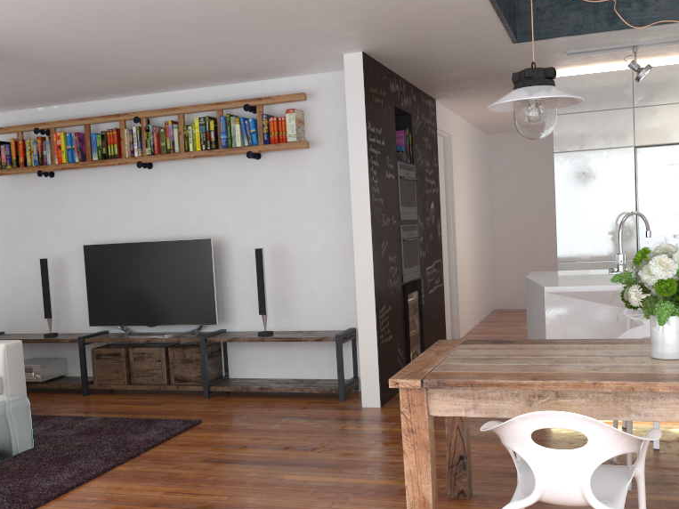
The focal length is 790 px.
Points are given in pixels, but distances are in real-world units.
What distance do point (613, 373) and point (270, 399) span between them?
145 inches

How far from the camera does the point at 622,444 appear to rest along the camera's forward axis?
2.40 metres

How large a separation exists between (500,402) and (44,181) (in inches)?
215

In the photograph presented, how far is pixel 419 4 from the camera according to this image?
4.43m

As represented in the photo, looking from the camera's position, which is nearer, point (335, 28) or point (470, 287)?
point (335, 28)

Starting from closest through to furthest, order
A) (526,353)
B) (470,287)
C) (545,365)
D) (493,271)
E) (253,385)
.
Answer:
(545,365), (526,353), (253,385), (470,287), (493,271)

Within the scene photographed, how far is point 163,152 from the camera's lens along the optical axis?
21.4 ft

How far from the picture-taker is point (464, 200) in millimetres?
9316

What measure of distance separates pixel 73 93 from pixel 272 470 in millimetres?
3797

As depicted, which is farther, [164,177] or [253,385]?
[164,177]

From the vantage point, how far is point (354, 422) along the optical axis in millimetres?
5232

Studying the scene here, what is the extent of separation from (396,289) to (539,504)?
9.13ft

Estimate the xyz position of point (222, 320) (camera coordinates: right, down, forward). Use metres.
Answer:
(-0.98, 0.56, 6.59)

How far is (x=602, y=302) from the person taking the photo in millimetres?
4765

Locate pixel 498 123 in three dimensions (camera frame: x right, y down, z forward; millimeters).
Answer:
(2014, -1656, 10058)

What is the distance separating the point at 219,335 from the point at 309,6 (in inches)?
115

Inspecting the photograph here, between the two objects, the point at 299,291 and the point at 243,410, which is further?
the point at 299,291

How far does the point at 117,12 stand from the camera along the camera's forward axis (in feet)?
13.9

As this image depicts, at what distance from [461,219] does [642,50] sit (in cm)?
336

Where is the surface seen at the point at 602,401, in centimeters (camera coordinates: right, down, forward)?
(91, 51, 270)

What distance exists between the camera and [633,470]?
264 centimetres

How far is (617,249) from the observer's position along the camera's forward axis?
21.3 ft

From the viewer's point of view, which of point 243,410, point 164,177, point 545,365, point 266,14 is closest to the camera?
point 545,365
